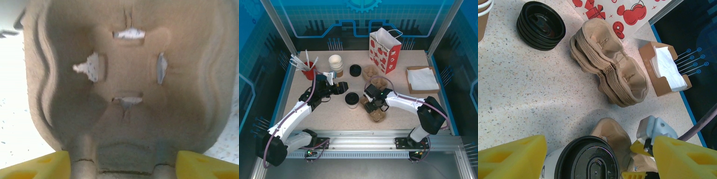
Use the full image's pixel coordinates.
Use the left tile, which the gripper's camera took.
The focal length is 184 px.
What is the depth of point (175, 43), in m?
0.116
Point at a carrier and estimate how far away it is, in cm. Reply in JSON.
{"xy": [129, 48], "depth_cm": 12.8}
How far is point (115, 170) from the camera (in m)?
0.097
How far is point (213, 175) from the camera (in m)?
0.066
